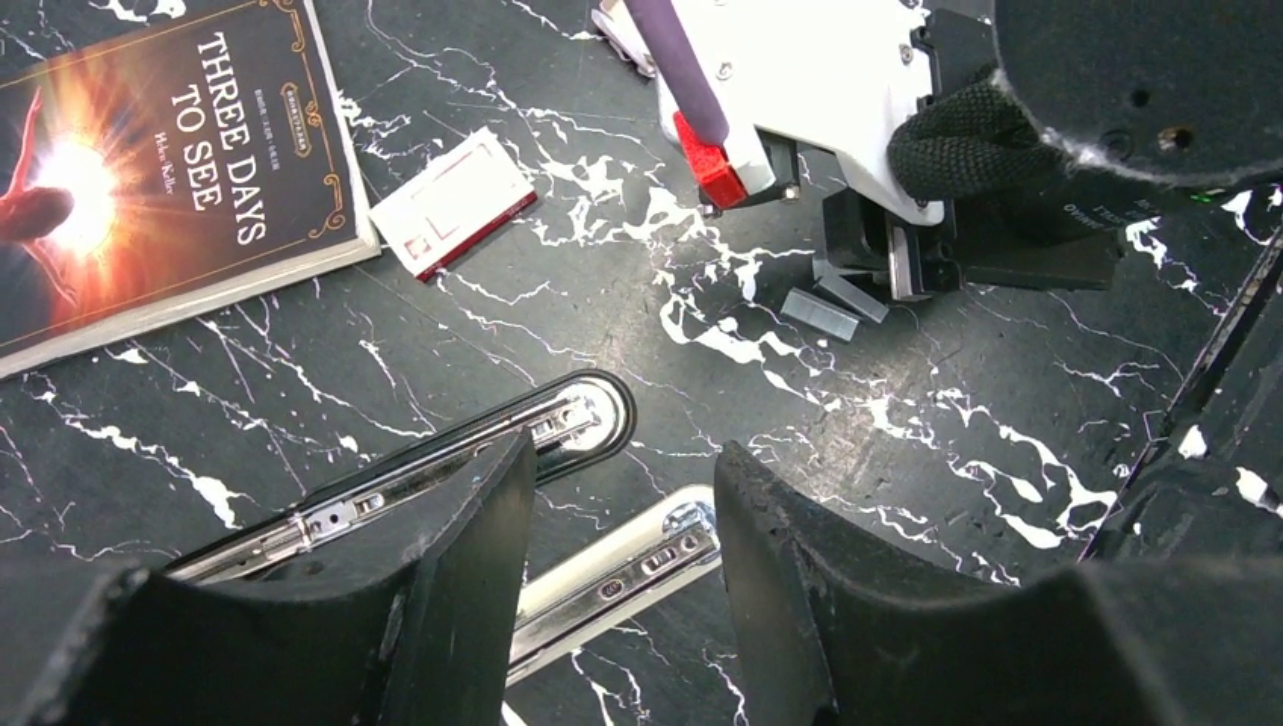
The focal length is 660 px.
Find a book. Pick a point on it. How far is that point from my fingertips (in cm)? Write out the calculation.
Where the fingertips would meet: pixel (619, 447), depth ≈ 14.9 cm
Book: pixel (185, 203), depth ≈ 30.3 cm
Ahead = object depth − fingertip depth = 30.3 − 14.9 = 15.4 cm
Right of the fingertips ≈ -20.6 cm
Down from the fingertips ≈ -9.5 cm
Total distance = √(ahead² + right² + down²) = √(15.4² + (-20.6)² + (-9.5)²) = 27.4 cm
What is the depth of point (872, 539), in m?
0.09
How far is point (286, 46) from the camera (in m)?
0.31
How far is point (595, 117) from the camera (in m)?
0.31
